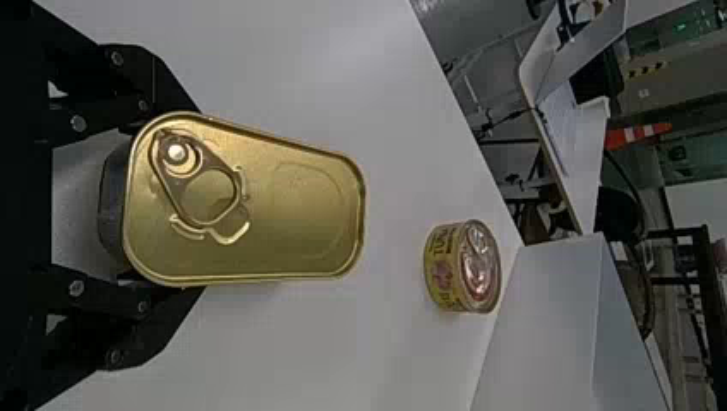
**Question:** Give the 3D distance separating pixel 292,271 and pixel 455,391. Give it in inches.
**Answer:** 8.6 inches

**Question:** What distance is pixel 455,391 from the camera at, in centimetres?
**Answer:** 29.8 centimetres

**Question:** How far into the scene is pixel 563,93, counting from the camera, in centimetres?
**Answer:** 113.4 centimetres

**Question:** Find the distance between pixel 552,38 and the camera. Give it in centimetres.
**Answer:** 118.0 centimetres

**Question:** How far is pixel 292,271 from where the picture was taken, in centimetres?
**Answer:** 15.1 centimetres

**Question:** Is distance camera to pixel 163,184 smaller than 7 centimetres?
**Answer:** nope

